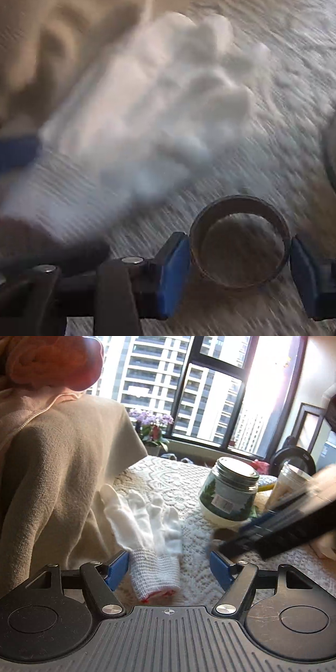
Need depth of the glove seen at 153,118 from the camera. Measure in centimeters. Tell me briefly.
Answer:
20.9 centimeters, roughly.
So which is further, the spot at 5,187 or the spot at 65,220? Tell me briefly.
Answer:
The spot at 5,187, it's more distant.
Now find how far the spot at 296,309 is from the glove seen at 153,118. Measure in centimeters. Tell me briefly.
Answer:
My estimate is 12.0 centimeters.
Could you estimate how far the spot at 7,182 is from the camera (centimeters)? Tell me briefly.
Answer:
Depth: 22.4 centimeters.
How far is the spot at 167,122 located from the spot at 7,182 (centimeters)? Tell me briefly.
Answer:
Somewhere around 10.3 centimeters.
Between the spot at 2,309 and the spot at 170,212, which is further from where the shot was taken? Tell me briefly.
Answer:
The spot at 170,212 lies farther out.
